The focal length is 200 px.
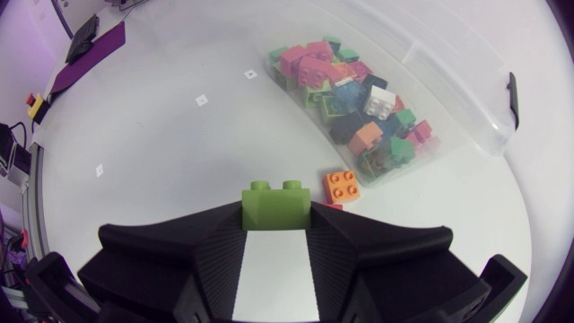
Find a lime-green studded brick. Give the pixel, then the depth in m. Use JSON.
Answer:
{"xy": [275, 204], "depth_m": 0.090}

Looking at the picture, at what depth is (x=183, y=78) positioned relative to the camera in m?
0.30

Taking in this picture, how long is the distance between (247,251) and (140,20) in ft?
2.33

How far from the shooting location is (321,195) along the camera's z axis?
8.54 inches

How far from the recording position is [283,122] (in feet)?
0.85

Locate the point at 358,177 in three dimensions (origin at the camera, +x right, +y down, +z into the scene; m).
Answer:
(0.091, 0.030, 0.220)

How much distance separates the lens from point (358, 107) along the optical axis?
16.5 cm

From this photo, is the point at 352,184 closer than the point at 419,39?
Yes

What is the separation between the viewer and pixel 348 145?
8.06 inches

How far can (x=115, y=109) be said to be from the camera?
271 mm

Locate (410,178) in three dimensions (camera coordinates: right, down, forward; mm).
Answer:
(172, 35, 226)

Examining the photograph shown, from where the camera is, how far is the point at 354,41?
349 mm

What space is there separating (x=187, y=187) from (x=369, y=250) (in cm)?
21.8

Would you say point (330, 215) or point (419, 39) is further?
point (419, 39)

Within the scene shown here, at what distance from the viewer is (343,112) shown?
18.3cm

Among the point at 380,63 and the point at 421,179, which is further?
the point at 380,63

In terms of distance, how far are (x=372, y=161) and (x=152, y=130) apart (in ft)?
0.92

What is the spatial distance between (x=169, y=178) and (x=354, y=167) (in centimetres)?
21.7
